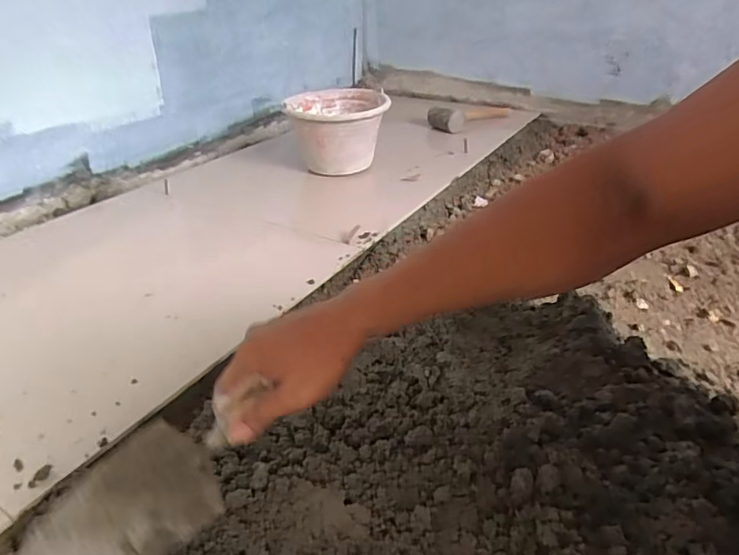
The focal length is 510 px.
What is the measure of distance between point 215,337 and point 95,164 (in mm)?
484

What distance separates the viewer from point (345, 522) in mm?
445

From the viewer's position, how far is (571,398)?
557mm

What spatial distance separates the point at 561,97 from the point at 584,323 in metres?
1.325

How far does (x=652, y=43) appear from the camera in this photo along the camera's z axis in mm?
1521

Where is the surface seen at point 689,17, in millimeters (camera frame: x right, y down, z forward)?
(915, -741, 1458)

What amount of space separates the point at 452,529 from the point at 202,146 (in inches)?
47.15

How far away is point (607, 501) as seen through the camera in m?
0.466

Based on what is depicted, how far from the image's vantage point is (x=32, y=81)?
43.57 inches

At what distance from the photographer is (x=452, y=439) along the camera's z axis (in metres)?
0.507

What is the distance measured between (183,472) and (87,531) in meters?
0.075

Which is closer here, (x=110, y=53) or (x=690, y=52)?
(x=110, y=53)

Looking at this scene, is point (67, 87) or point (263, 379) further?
point (67, 87)

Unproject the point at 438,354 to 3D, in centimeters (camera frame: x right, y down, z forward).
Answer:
(8.2, 9.2, 60.8)

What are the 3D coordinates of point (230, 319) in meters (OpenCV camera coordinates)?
(-0.351, 0.107, 1.294)

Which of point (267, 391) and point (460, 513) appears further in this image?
point (460, 513)

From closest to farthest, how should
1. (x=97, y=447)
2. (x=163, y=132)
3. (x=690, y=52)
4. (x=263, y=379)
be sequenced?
(x=263, y=379) → (x=97, y=447) → (x=163, y=132) → (x=690, y=52)

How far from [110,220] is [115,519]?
84.6 cm

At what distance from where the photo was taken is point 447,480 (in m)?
0.477

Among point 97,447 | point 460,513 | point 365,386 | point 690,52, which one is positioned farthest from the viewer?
point 690,52

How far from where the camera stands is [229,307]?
128.5cm

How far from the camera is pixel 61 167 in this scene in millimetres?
1058

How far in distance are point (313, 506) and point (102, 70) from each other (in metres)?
1.083
